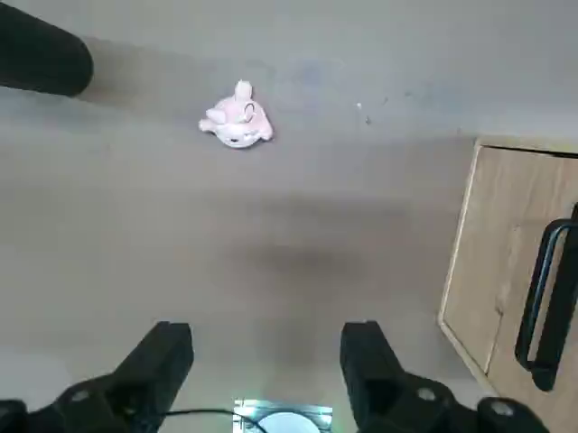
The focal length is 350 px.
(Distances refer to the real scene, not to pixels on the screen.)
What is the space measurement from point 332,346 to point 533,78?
0.56 meters

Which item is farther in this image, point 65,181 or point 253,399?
point 253,399

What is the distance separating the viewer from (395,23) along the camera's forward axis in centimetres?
51.8

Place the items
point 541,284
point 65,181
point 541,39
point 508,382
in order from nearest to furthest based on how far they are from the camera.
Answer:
point 541,284 → point 508,382 → point 541,39 → point 65,181

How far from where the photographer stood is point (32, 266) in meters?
0.62

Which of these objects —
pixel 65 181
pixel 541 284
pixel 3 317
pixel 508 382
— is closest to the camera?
pixel 541 284

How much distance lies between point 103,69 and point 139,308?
0.41 metres

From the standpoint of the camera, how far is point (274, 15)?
518 mm

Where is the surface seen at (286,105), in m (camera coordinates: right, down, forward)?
(-0.008, -0.181, 0.549)

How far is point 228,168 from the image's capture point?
0.57 metres

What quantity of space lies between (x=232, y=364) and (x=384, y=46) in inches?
24.24

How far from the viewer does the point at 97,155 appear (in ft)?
1.88

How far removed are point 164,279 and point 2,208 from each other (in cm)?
30.2

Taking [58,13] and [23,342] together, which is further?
[23,342]

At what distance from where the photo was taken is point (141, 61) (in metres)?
0.54

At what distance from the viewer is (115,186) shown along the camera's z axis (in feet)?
1.92

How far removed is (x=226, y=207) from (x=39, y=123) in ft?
1.08

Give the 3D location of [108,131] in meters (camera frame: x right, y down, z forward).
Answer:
(-0.297, -0.145, 0.563)

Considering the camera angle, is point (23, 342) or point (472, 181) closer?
point (472, 181)

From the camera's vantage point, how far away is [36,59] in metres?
0.41

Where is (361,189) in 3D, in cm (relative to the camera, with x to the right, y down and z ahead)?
(11.6, -5.0, 58.1)

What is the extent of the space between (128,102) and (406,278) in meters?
0.55

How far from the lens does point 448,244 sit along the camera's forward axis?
1.975ft
